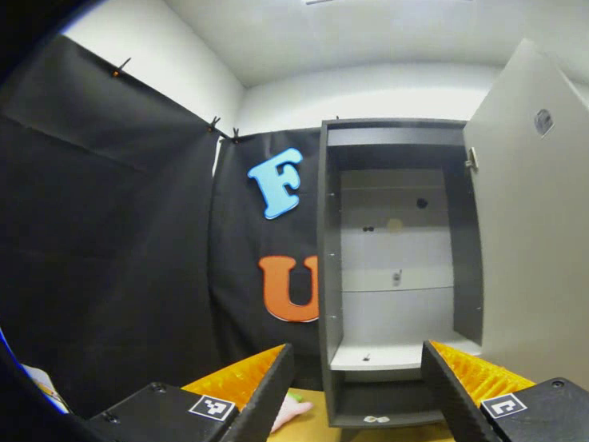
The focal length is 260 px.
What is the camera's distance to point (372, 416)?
42.1 centimetres

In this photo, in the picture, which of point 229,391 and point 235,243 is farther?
point 235,243

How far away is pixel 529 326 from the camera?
0.230 m

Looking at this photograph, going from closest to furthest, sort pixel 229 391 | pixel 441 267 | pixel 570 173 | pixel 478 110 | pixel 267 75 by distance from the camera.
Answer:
1. pixel 229 391
2. pixel 570 173
3. pixel 478 110
4. pixel 441 267
5. pixel 267 75

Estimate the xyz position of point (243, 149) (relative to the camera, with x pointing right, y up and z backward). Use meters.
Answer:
(-0.275, 0.408, -1.243)

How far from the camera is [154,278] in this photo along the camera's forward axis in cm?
82.5

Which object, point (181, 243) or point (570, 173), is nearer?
point (570, 173)

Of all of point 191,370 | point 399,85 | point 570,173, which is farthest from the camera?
point 399,85

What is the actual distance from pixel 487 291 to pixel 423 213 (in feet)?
1.201

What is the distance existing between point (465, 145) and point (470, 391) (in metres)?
0.610

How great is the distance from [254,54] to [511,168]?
7.528 ft

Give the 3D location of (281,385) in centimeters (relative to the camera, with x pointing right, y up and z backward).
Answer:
(-1.3, -9.7, -10.9)

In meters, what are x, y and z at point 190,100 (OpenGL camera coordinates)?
(-0.811, 0.963, -1.554)

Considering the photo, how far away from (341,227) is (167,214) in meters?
0.673

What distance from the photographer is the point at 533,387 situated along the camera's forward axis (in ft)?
0.138

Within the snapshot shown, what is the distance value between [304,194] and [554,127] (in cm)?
93.8

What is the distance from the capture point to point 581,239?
0.149m

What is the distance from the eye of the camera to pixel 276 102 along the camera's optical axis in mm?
1967

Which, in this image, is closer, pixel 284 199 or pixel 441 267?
pixel 441 267

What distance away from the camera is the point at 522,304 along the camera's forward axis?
26.2cm

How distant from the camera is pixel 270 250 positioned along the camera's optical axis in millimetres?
1023

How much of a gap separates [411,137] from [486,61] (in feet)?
7.199

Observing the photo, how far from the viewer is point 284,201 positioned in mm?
1088
